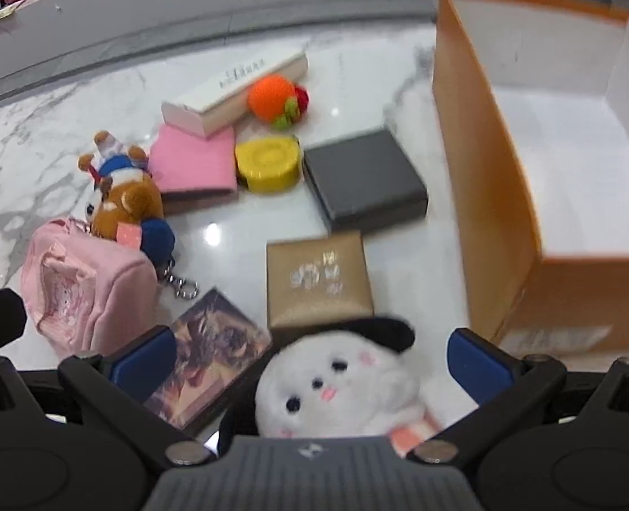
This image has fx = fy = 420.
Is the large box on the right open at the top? Yes, the large box on the right is open at the top.
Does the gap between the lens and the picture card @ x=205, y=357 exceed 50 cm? No.
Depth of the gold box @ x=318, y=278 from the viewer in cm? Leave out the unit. 23.4
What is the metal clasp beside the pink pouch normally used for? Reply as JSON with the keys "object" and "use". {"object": "metal clasp", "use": "clipping something onto a bag or keys"}
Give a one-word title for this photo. Trinkets
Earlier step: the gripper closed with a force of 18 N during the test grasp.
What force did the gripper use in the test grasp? The gripper used a force of 18 N in the test grasp.
